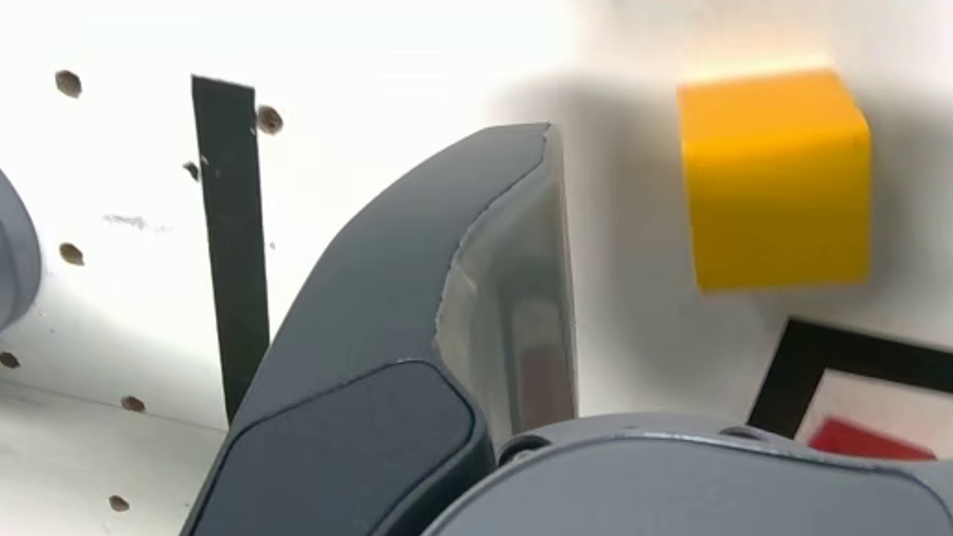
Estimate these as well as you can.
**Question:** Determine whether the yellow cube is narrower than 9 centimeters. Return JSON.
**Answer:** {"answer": true}

